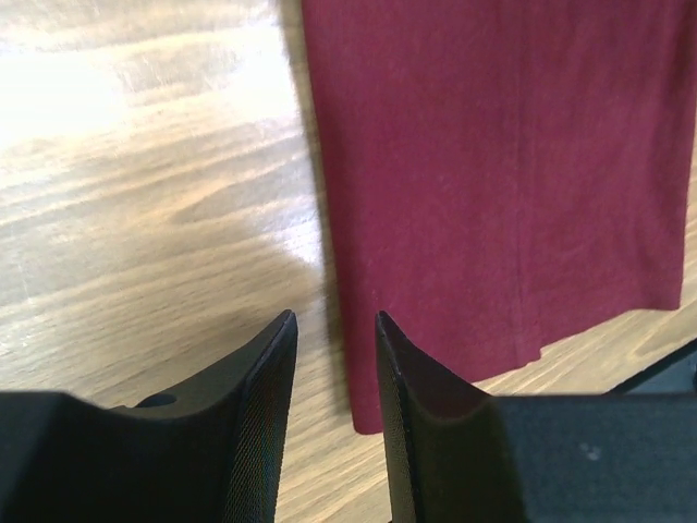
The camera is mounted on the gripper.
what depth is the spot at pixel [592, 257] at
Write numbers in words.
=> Twenty-three centimetres.
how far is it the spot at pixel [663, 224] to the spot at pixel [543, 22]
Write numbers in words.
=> Fourteen centimetres.
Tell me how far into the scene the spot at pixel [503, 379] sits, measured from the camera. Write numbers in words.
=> Twenty-three centimetres.
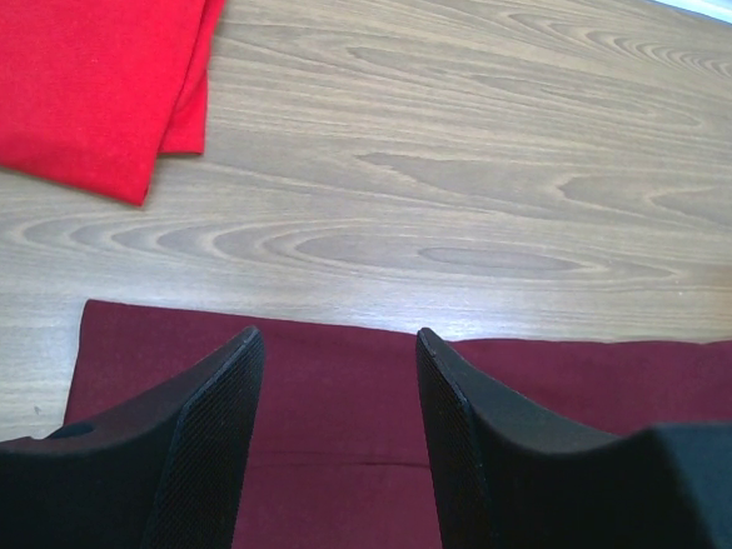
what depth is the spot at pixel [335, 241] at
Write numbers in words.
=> Thirty-six centimetres.
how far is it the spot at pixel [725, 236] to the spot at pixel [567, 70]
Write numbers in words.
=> Twenty-three centimetres.
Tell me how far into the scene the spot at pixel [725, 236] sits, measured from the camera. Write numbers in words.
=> Fifty centimetres.
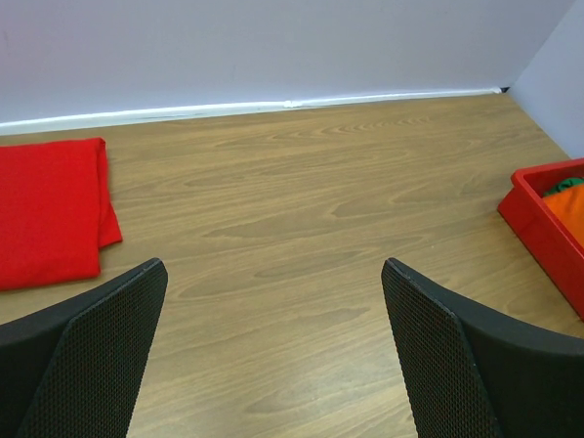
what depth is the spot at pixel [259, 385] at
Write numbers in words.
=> Forty-one centimetres.
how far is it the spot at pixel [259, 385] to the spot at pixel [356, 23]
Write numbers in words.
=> Fifty-seven centimetres.
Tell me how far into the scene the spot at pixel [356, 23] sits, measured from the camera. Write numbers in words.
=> Sixty-three centimetres.
